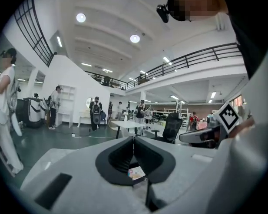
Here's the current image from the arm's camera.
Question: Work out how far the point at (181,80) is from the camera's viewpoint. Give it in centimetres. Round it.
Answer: 221 cm

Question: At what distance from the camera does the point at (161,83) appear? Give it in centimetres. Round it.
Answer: 305 cm

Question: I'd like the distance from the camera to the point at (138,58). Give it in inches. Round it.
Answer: 198 in

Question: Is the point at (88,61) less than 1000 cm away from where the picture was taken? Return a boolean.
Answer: True

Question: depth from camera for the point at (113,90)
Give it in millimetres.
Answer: 5297 mm

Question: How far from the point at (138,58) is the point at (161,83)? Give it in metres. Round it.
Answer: 3.87 m

